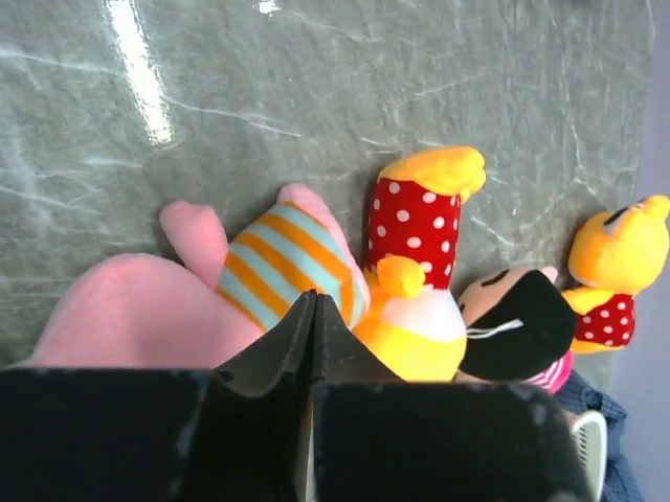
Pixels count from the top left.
In this image, the depth of the spot at <639, 387> is roughly 67.1 centimetres.
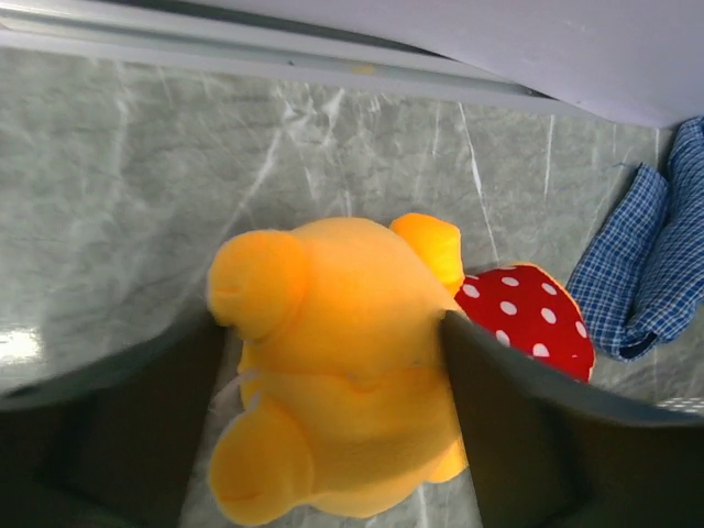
In this image, the depth of the spot at <244, 121> is roughly 20.5 centimetres.
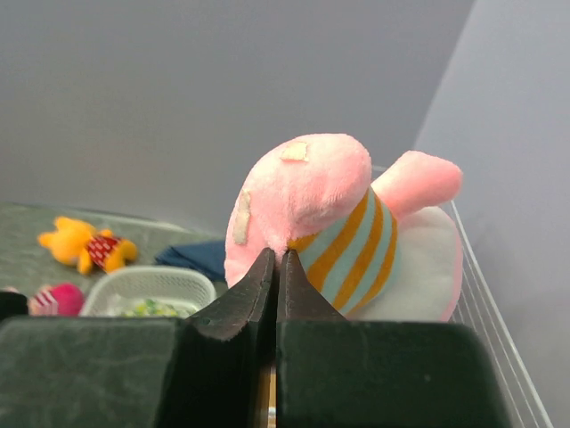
In this image, the depth of the spot at <231, 118> is roughly 76.1 centimetres.
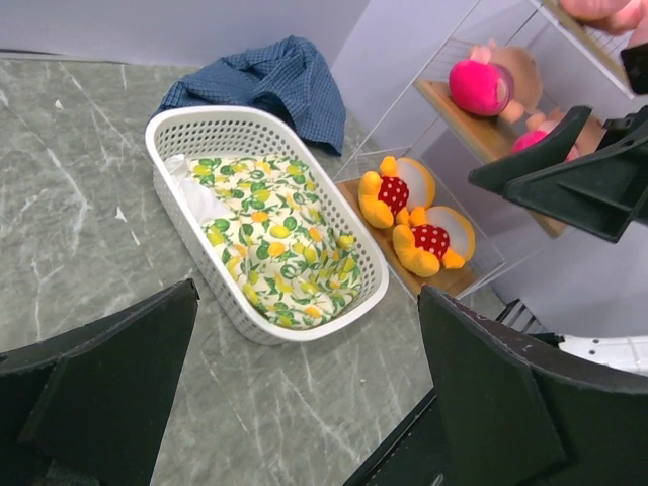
In this image, the depth of the spot at <334, 306> is roughly 48.7 centimetres.
